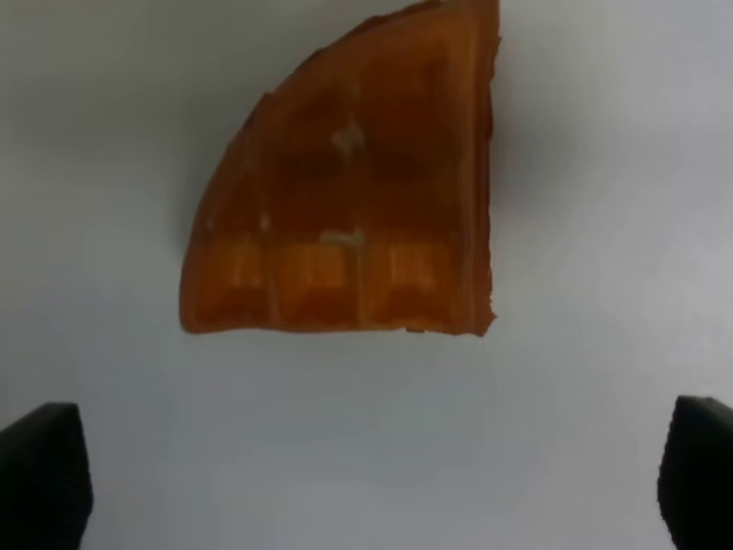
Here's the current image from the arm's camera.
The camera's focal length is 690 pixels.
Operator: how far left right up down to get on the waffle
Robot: Left: 1.0 cm, up: 2.3 cm
